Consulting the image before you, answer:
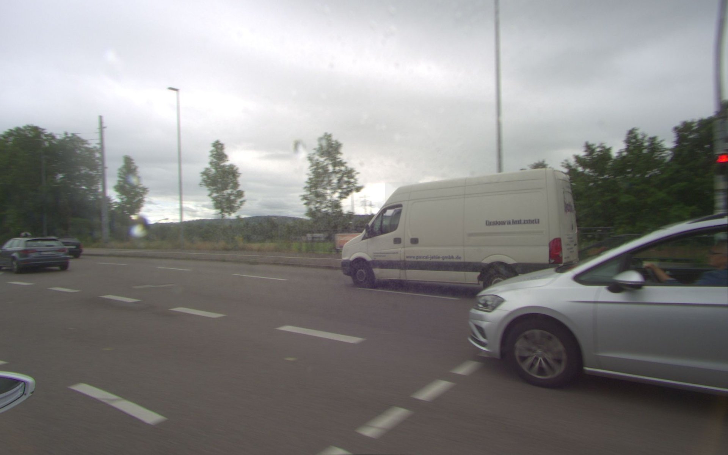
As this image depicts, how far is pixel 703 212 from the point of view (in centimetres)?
3039

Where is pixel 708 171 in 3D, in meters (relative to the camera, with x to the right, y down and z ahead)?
(28.00, -4.95, 30.32)

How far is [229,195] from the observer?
28667 millimetres

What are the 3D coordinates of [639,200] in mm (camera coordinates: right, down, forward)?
(24640, -2939, 33397)

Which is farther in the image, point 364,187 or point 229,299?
point 364,187

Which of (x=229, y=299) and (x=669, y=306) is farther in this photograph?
(x=229, y=299)

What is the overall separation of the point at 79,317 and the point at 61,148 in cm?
5219

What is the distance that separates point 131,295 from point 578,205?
10.0 metres

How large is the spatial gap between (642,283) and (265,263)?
16.0 meters

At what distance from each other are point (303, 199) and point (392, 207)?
13.9 metres

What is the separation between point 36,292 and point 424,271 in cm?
980

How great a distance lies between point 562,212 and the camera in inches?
274

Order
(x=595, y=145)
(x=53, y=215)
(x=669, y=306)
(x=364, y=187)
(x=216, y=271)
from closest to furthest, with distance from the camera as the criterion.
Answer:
(x=669, y=306), (x=216, y=271), (x=364, y=187), (x=595, y=145), (x=53, y=215)

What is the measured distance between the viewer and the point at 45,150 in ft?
145

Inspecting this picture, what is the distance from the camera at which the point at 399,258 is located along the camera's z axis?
9143 mm

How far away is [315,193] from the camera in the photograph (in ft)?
67.8

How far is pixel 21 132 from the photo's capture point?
43873mm

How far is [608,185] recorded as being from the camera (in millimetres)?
33233

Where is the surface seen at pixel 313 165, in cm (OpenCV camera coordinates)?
(-295, -379, 2138)

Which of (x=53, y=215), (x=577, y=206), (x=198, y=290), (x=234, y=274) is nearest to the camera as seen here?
(x=577, y=206)

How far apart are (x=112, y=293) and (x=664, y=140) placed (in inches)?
1702

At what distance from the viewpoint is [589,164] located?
35277 mm

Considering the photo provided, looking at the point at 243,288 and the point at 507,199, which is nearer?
the point at 507,199
